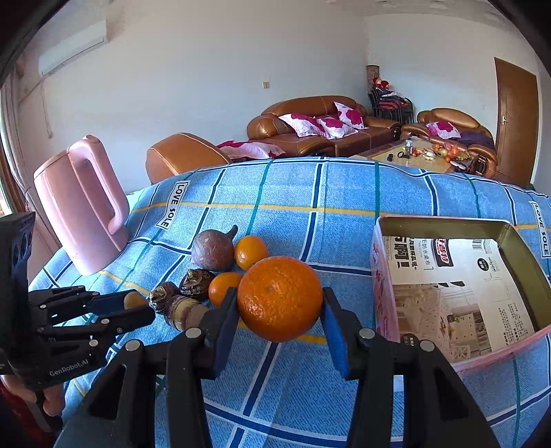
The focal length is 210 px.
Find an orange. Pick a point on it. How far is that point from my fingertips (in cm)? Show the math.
Where the fingertips would meet: pixel (279, 295), depth ≈ 12.9 cm
Orange: pixel (280, 299), depth ≈ 9.4 cm
Ahead = object depth - fingertip depth = 9.4 - 12.9 = -3.5 cm
Right of the fingertips ≈ 0.0 cm
Down from the fingertips ≈ -0.8 cm
Distance = sqrt(ahead^2 + right^2 + down^2) = sqrt((-3.5)^2 + 0.0^2 + (-0.8)^2) = 3.6 cm
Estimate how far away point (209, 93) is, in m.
1.80
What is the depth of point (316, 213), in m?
0.26
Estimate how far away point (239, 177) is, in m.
0.31
